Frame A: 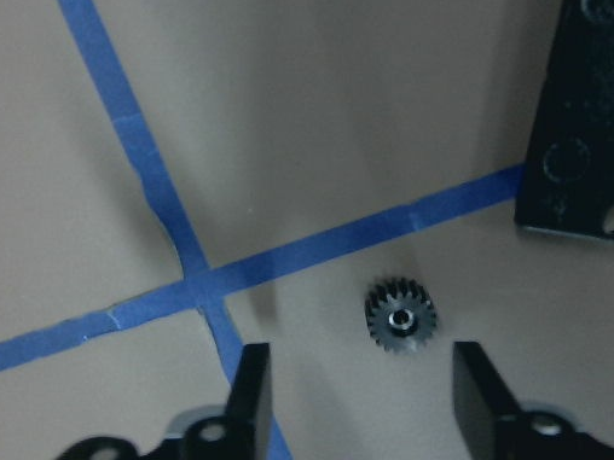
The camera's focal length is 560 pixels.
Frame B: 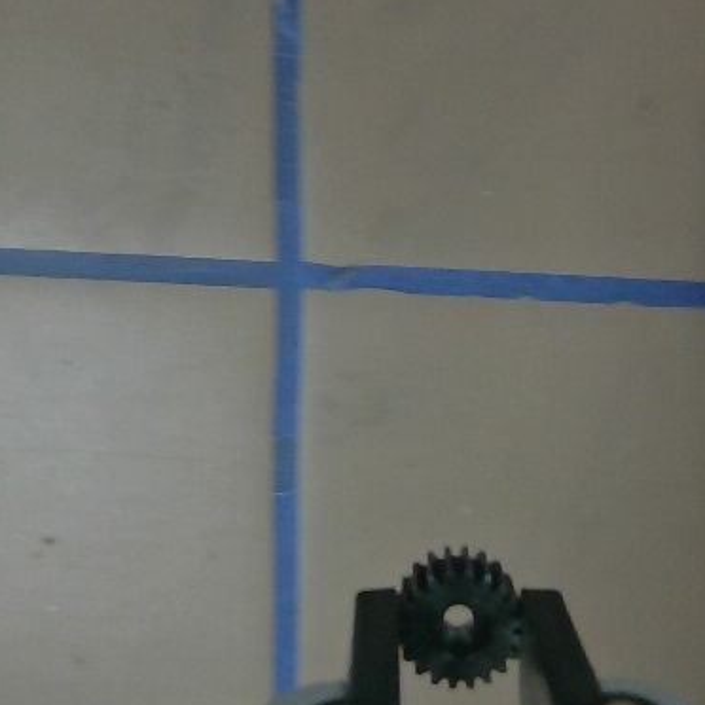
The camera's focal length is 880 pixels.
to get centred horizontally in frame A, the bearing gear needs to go left.
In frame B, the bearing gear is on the right.
